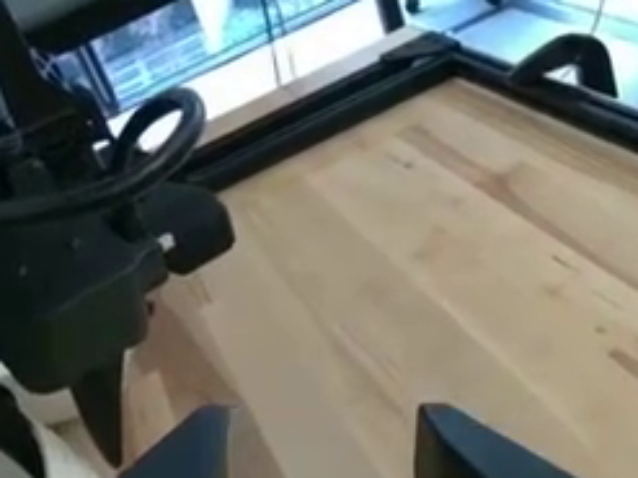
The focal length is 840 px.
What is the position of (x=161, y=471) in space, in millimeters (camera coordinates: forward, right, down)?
(81, -16, 23)

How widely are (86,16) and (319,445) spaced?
2.598 feet

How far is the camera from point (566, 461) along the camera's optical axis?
0.401m

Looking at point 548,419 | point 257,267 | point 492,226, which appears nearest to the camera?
point 548,419

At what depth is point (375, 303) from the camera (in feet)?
1.819

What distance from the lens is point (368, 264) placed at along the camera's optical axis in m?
0.597

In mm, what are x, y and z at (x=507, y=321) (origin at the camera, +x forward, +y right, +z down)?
(499, 109, 49)

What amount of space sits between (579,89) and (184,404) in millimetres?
400

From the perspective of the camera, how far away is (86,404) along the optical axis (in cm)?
34.1

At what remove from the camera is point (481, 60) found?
0.795 m

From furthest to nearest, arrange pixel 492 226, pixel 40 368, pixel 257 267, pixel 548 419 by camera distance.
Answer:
pixel 257 267 > pixel 492 226 > pixel 548 419 > pixel 40 368

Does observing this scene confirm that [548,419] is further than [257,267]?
No

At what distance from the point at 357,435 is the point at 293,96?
0.510m

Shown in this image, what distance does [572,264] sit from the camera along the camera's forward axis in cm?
52.5

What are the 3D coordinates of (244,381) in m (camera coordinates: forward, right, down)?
(0.527, -0.049, 0.091)

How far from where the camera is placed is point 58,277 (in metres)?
0.252

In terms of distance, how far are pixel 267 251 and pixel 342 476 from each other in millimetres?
254

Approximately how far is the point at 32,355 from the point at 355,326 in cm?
30.5

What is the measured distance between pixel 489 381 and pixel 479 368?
1.4cm

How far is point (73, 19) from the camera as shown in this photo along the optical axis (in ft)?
3.514

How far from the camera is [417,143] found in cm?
73.3

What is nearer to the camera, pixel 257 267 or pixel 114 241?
pixel 114 241
